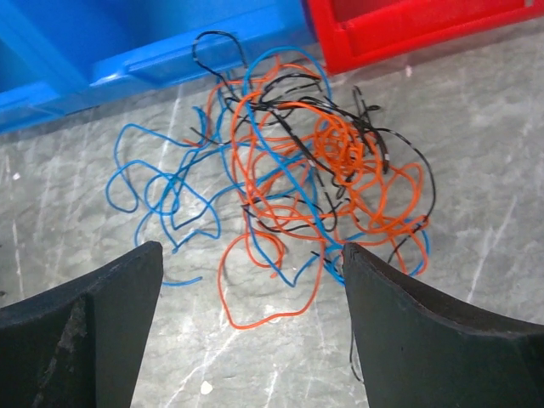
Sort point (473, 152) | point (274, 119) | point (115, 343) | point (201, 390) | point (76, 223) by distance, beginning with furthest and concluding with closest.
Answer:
point (76, 223) → point (201, 390) → point (274, 119) → point (473, 152) → point (115, 343)

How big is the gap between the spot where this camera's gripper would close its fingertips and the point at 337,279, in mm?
117

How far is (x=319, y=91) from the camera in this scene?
24.7 centimetres

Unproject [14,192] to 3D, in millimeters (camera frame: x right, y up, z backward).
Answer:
(-230, 10, -320)

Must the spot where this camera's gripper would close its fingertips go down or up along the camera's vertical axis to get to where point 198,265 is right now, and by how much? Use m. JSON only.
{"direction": "down", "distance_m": 0.028}

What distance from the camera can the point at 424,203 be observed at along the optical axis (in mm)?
233

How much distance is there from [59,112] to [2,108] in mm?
35

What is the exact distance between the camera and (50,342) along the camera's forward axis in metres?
0.071

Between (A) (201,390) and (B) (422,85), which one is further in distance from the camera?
(A) (201,390)

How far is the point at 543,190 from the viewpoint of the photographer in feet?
0.708

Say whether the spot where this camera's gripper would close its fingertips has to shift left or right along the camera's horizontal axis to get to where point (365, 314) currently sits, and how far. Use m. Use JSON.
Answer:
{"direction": "right", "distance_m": 0.037}

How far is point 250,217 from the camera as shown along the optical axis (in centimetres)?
26.3

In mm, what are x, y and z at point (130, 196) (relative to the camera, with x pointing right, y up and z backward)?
(-112, 6, -289)

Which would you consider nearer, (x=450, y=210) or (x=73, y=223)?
(x=450, y=210)

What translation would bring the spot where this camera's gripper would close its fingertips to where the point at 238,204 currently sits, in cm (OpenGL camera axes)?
(-1.5, 1.8, -11.6)

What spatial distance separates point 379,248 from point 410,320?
6.58 inches

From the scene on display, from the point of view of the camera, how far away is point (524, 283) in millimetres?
220

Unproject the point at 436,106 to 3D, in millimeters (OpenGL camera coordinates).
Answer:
(102, 60, -229)

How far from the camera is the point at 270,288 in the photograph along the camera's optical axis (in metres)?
0.261

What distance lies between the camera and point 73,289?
9.2 centimetres

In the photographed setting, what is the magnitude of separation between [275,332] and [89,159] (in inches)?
7.96

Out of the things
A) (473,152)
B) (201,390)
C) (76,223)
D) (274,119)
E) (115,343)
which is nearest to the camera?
(115,343)

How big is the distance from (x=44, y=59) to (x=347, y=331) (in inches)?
9.97

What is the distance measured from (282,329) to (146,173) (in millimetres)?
155

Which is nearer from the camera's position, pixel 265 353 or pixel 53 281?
pixel 265 353

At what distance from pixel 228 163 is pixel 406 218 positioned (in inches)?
5.00

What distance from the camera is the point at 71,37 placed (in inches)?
8.64
